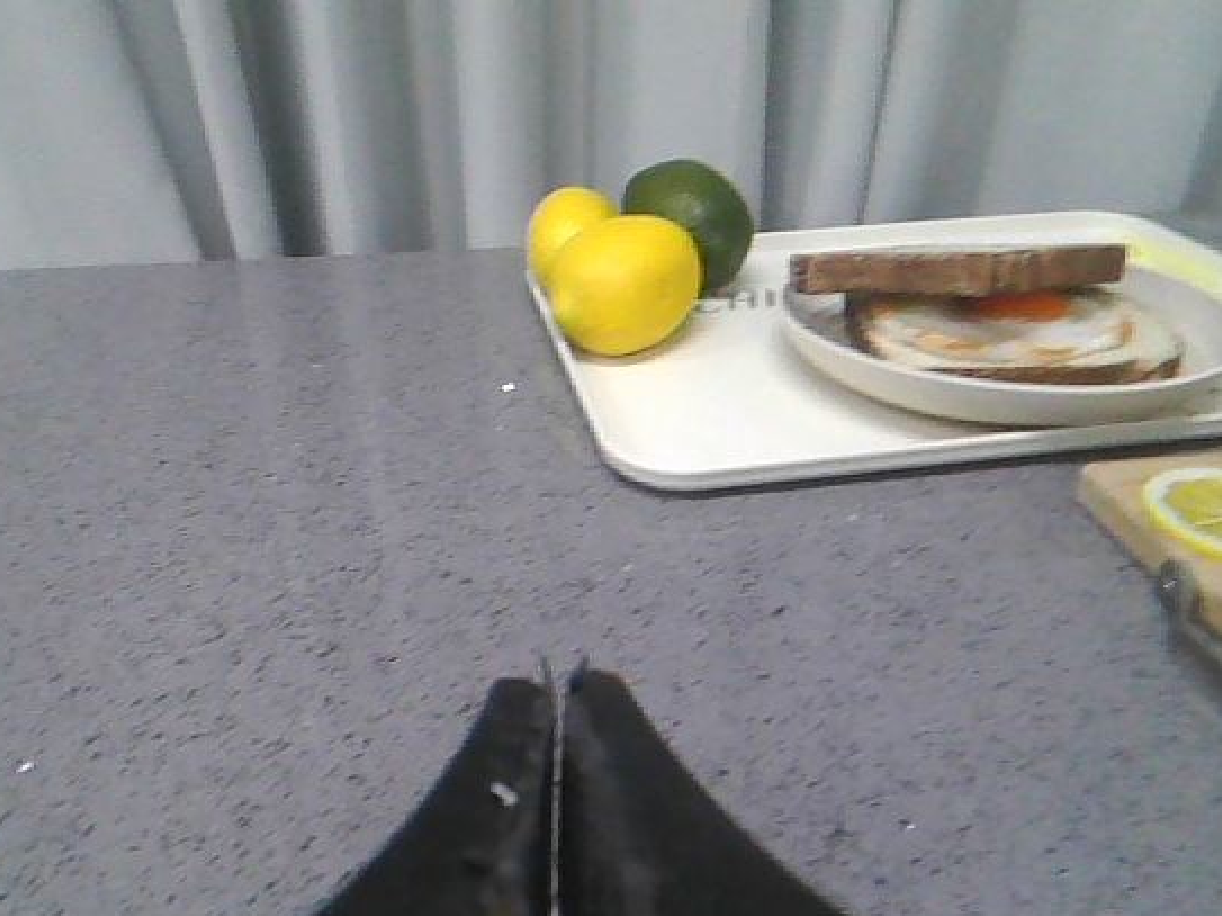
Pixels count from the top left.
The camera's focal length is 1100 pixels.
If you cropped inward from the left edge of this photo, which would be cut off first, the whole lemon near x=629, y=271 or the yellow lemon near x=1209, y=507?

The whole lemon

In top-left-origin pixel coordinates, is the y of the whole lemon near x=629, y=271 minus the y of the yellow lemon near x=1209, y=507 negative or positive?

Negative

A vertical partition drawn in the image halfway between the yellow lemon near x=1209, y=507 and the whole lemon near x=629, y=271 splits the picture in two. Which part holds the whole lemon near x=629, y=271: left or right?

Left

